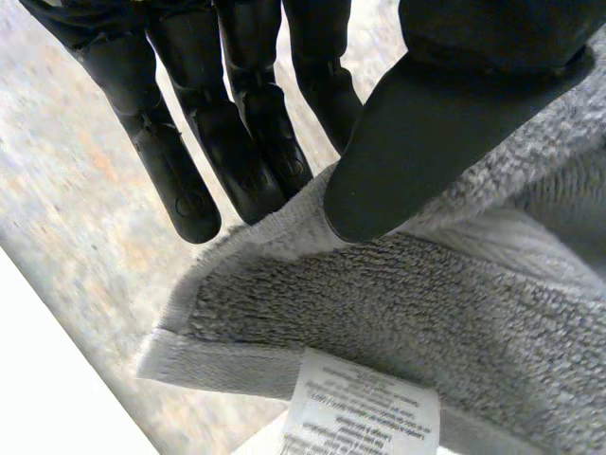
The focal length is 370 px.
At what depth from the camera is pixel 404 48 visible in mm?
777

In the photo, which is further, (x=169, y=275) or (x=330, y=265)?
(x=169, y=275)

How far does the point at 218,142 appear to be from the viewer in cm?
13.0

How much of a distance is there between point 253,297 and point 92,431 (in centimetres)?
67.2

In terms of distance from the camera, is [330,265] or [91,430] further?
[91,430]

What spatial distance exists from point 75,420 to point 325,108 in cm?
70.1

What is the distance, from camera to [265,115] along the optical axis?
0.141 metres

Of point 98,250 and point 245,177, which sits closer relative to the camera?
point 245,177

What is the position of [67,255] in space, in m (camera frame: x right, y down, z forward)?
(-0.423, 0.045, 0.661)

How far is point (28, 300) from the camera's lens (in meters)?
0.630

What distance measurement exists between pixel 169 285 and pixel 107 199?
19.3 cm

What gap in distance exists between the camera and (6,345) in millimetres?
598

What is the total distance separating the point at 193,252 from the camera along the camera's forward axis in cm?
70.2

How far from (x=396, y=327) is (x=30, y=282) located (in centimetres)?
72.5

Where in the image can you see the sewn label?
(359, 416)

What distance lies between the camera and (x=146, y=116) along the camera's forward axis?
0.407 feet

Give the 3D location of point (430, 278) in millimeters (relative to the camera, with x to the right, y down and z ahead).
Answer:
(45, 17, 131)

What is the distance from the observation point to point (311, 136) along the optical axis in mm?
742
